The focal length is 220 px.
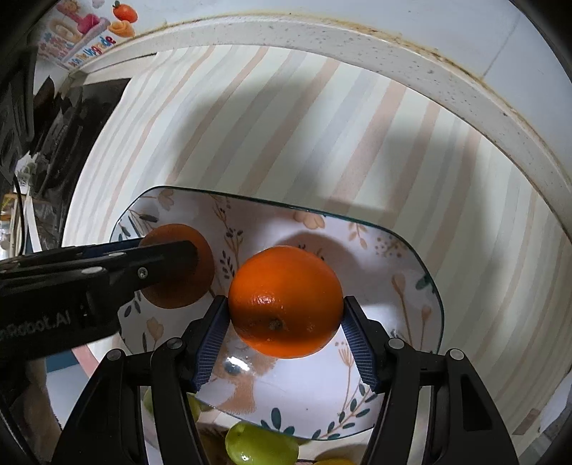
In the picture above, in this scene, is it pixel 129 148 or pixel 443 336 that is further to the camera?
pixel 129 148

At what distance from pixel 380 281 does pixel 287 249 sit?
0.064 m

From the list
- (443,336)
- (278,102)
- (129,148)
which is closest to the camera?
(443,336)

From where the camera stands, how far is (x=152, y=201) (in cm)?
15.6

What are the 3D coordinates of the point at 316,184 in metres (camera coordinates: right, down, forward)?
(0.023, -0.042, 0.152)

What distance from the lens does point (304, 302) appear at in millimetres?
93

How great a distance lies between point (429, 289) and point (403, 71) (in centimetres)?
17.2

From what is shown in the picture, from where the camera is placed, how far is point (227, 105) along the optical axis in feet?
0.564

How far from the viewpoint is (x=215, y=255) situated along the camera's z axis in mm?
156

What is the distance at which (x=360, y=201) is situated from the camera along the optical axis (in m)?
0.145

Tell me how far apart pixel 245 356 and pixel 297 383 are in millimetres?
44

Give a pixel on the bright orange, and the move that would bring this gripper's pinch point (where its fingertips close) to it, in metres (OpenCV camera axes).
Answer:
(285, 301), offset (-0.001, -0.012, -0.036)

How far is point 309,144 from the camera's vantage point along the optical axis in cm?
15.4

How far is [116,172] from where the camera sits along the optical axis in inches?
7.96

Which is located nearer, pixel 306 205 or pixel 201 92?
pixel 306 205

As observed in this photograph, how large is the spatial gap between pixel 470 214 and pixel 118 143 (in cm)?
38.3

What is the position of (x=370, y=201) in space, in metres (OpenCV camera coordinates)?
(0.059, -0.029, 0.143)

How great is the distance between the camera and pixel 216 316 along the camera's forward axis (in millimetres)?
91
